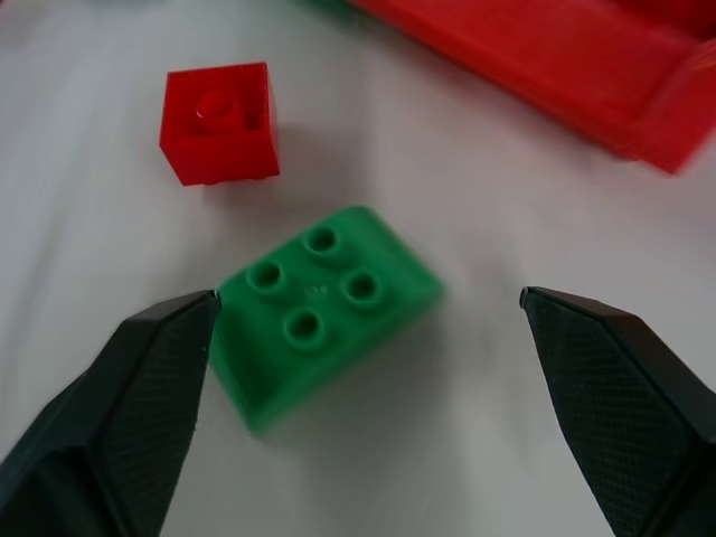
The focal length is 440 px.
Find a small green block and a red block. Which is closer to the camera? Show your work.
Small green block: pixel (331, 293), depth ≈ 10.9 cm
Red block: pixel (217, 139), depth ≈ 12.9 cm
Depths: 10.9 < 12.9
Closer to the camera: small green block
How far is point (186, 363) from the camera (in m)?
0.080
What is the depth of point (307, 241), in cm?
11.3
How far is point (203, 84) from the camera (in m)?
0.138
